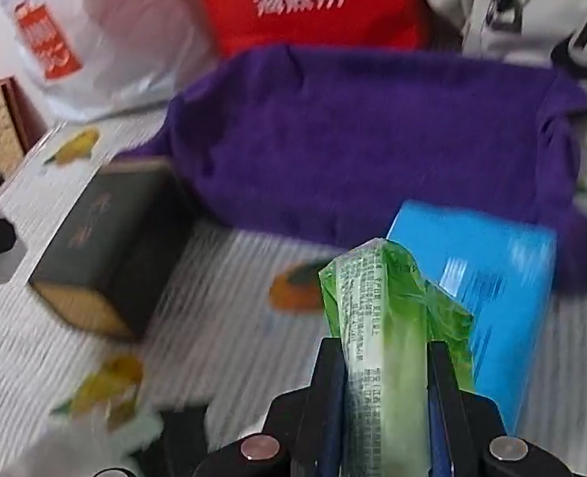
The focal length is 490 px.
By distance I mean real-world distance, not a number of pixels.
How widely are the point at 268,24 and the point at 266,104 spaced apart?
0.293ft

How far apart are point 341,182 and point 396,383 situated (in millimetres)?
277

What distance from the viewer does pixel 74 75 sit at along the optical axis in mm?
496

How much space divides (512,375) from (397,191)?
0.189 m

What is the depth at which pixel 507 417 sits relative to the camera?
0.571ft

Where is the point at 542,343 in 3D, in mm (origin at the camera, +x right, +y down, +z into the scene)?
(138, 60, 244)

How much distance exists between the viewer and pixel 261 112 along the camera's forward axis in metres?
0.471

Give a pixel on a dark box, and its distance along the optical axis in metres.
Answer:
[112, 246], 0.305 metres

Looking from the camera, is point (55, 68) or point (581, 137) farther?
point (55, 68)

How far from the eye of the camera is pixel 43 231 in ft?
1.481

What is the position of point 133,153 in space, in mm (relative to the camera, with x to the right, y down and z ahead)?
(-143, -73, 411)

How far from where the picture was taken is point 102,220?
32.2 centimetres

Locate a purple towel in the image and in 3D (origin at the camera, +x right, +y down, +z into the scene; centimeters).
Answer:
(375,143), at (6.7, -7.8, 39.3)

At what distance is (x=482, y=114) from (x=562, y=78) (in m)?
0.077

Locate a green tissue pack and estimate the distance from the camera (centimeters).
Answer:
(386,348), 10.6 centimeters

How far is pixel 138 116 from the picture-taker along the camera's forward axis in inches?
21.61

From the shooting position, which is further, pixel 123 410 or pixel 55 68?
pixel 55 68

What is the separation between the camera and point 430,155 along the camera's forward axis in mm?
366

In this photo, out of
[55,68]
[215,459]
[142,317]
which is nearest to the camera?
[215,459]

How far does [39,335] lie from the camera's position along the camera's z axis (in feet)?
1.175

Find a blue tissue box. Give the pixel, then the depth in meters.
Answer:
[491,300], 0.207 meters
